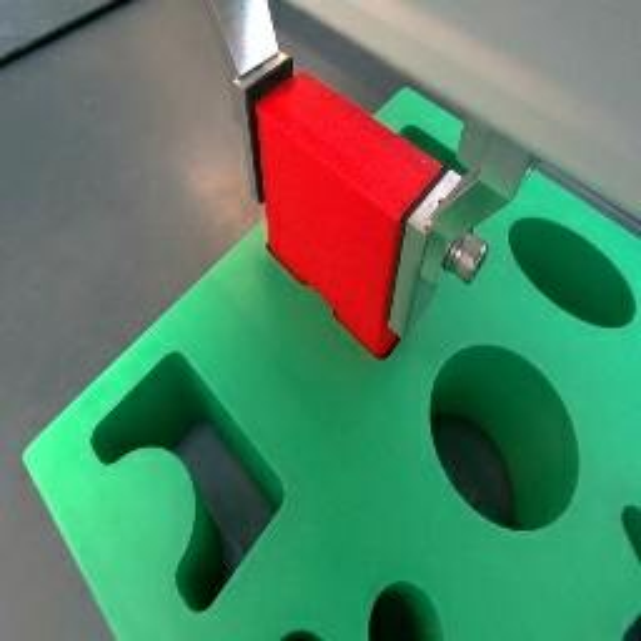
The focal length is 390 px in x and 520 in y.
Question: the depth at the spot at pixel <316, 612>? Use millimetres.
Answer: 112

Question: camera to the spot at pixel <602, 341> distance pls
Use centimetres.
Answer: 15.2

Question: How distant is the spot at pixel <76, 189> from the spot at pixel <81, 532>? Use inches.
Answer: 7.5

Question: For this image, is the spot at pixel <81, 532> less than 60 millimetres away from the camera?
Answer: No

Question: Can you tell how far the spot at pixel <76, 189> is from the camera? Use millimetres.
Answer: 253

